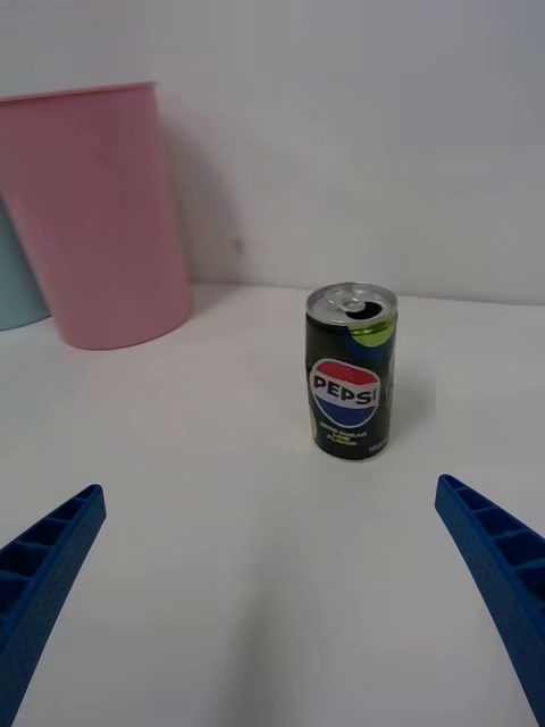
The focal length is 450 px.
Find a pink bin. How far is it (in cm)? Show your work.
Pixel: (103, 210)
Edge pixels: (68, 92), (116, 348)
Apparent size = √((116 - 68)² + (348 - 92)²) = 260 px
Real size ≈ 21.8 cm
Depth = focal length · real size / apparent size = 450 · 21.8 / 260 = 37.7 cm
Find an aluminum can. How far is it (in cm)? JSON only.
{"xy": [352, 370], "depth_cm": 25.1}
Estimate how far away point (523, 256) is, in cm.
42.3
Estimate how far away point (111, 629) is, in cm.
21.1
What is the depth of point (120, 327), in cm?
43.5
